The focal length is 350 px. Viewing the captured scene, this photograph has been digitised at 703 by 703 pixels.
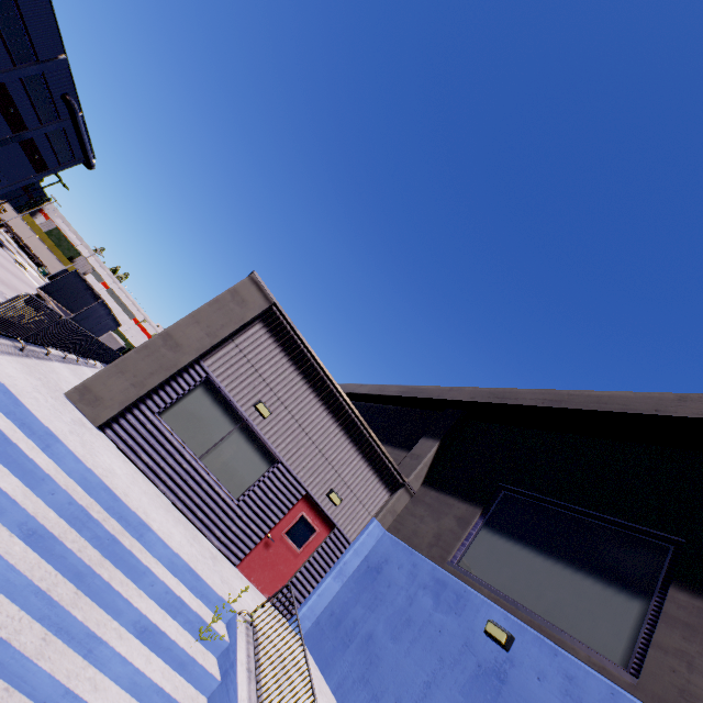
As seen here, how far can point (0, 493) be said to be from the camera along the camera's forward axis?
4266 mm

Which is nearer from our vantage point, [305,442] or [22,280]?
[305,442]

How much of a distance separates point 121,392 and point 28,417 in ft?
8.82

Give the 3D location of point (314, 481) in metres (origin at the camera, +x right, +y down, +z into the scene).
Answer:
(-1.06, 3.75, 10.12)

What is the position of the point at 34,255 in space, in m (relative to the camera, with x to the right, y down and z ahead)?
(-59.50, -18.05, 66.00)

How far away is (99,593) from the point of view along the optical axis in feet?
15.3

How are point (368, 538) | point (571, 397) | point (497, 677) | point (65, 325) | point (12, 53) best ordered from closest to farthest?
point (497, 677), point (65, 325), point (571, 397), point (368, 538), point (12, 53)

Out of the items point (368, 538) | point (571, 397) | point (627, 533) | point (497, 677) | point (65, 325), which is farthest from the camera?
point (368, 538)

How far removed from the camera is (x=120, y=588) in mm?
4848

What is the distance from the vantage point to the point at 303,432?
10.1 m

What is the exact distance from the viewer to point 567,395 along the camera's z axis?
32.0ft

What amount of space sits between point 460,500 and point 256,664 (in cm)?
664

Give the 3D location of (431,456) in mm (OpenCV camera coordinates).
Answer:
(2712, 3572, 11969)

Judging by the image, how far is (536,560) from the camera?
773cm

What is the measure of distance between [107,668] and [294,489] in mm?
5742

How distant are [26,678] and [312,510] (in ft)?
23.1

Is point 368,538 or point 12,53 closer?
point 368,538

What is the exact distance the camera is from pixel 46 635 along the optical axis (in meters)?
3.95

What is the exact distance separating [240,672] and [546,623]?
18.0 feet

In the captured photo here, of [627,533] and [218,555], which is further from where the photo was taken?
[218,555]

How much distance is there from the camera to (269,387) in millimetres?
9672

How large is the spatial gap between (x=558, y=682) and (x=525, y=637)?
0.79 m

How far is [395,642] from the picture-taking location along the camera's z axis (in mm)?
7887
